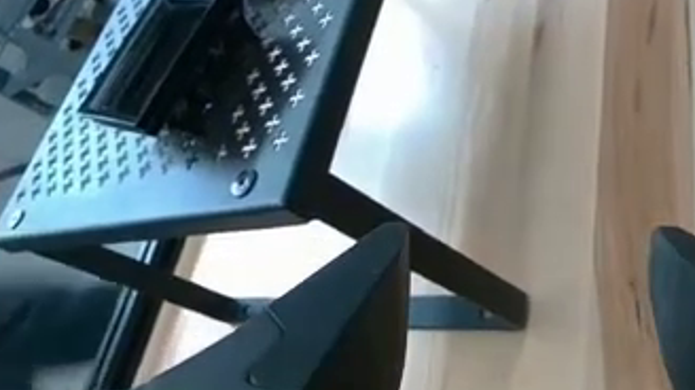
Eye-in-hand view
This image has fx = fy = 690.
### Which is closest to the camera between the surface at (223, 367) and the surface at (312, 126)? Format: JSON
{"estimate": "surface at (223, 367)"}

### please estimate depth for the surface at (162, 344)
Measure in cm. Round it. Format: JSON
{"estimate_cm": 48}

### What's the depth of the surface at (310, 189) in this frame? Measure in cm. Round it. Format: JSON
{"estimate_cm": 21}

### Of the two, the surface at (558, 37) and the surface at (354, 71), which is closest to the camera? Format: JSON
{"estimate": "surface at (354, 71)"}

### The surface at (505, 229) is less than 73 cm from camera, true? Format: JSON
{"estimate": true}

